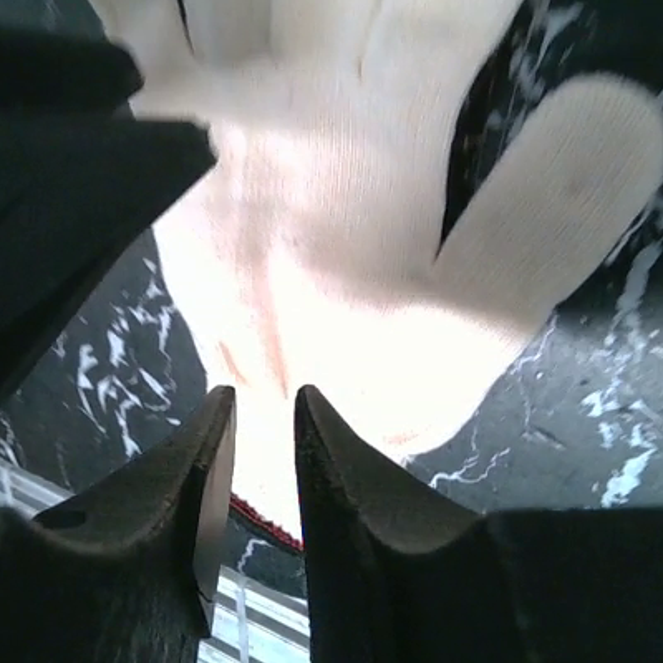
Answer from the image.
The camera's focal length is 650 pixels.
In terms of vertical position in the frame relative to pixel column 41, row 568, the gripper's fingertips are further up.
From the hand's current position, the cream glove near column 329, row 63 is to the right.
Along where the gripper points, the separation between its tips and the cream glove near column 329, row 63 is 7.4 centimeters.
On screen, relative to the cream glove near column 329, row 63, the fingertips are lower.
